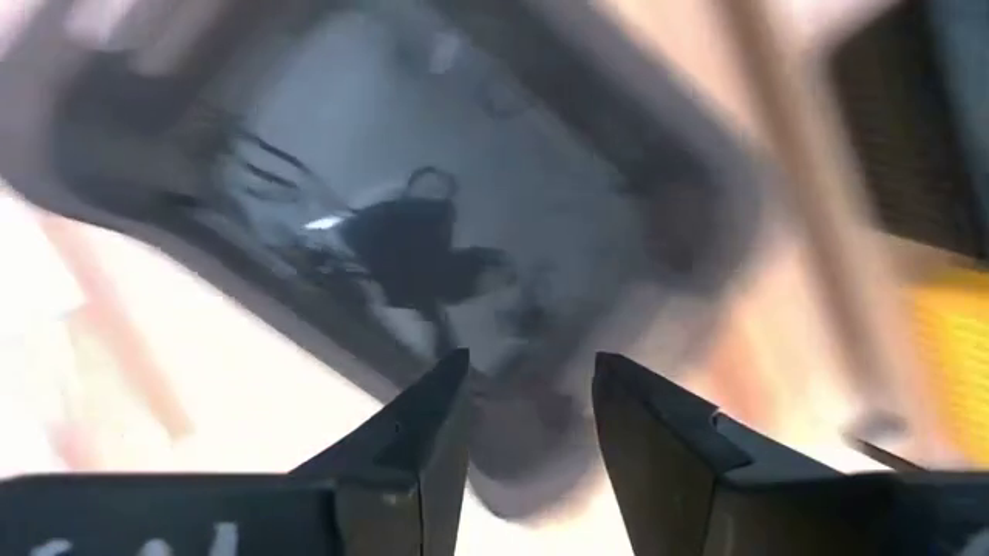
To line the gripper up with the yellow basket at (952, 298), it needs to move 7.7 in right.
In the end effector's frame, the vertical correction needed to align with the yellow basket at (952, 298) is 1.2 in down.
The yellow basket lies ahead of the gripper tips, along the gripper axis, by 4.4 in.
